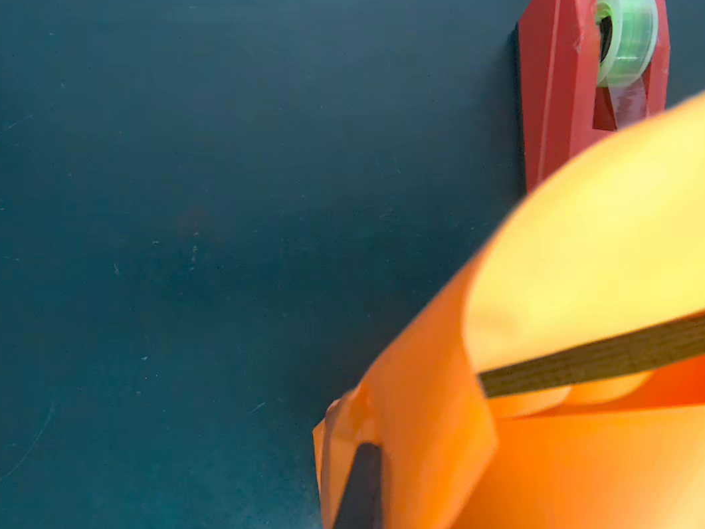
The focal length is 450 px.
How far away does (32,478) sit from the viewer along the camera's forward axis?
0.221 meters

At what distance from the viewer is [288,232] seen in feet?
0.827

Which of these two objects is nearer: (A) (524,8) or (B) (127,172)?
(B) (127,172)

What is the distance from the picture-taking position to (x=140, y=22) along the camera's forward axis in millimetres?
271

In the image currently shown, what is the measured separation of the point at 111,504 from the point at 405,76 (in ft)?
0.866

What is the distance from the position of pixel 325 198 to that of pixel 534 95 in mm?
140

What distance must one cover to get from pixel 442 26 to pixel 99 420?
29.0 cm

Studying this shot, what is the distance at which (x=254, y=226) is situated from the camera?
251 millimetres

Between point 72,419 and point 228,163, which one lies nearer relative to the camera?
point 72,419

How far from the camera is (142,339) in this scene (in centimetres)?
23.6

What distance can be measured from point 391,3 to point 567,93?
134 mm

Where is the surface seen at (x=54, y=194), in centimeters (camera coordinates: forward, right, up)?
(24.7, -15.9, 3.6)

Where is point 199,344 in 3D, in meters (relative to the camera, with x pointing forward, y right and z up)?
(0.237, -0.077, -0.037)

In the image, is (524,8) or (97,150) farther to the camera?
(524,8)

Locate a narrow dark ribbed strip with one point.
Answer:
(631, 350)

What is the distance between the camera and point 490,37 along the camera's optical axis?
28.9cm

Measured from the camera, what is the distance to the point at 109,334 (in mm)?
235

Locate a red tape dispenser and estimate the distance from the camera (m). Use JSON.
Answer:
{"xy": [561, 61], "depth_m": 0.232}

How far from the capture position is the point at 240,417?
0.762ft
